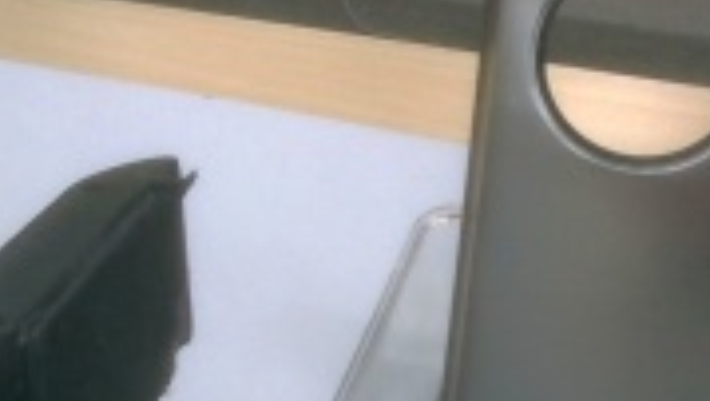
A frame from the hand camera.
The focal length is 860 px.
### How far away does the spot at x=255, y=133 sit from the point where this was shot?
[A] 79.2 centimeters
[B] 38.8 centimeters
[B] 38.8 centimeters

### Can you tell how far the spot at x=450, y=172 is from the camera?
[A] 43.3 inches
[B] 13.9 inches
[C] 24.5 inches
[B] 13.9 inches

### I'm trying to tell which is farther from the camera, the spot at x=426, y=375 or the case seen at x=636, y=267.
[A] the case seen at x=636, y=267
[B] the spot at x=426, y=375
[B] the spot at x=426, y=375

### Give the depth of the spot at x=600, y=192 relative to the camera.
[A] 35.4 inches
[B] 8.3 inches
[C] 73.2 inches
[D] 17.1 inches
[B] 8.3 inches

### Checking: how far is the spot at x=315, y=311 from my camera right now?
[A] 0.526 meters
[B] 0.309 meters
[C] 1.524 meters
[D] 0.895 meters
[B] 0.309 meters

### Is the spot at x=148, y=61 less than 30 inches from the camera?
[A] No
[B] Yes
[B] Yes

